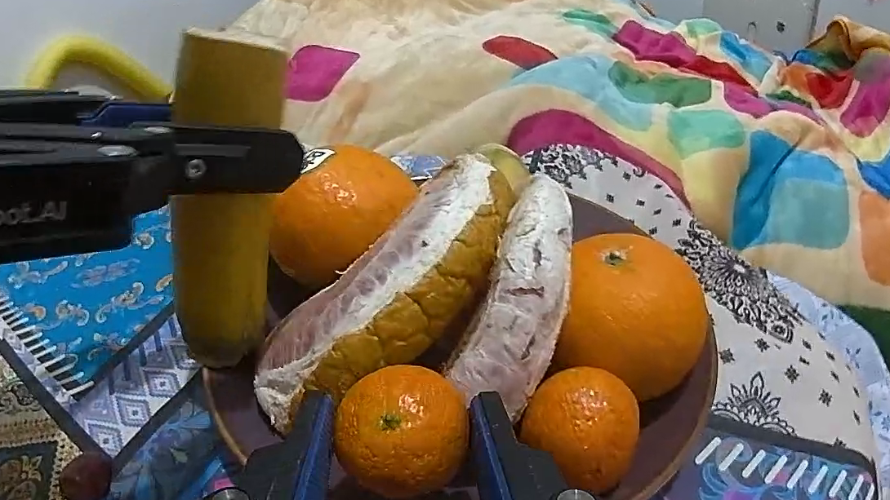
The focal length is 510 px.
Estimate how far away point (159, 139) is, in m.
0.10
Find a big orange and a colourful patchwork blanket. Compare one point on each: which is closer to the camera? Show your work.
Big orange: pixel (349, 195), depth ≈ 18.3 cm
Colourful patchwork blanket: pixel (735, 133), depth ≈ 35.9 cm
Comparison: 18.3 < 35.9
Answer: big orange
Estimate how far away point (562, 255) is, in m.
0.13
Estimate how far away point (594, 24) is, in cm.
65.4
